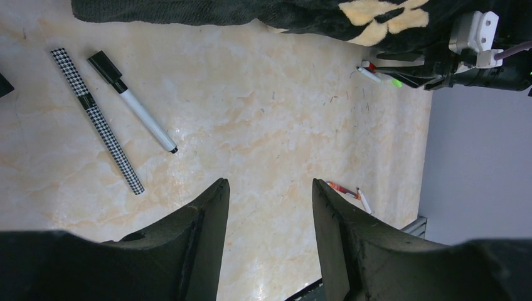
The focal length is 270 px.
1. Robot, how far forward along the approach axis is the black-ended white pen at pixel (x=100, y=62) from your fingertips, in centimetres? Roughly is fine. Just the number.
10
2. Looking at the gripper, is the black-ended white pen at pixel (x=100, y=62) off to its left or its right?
left
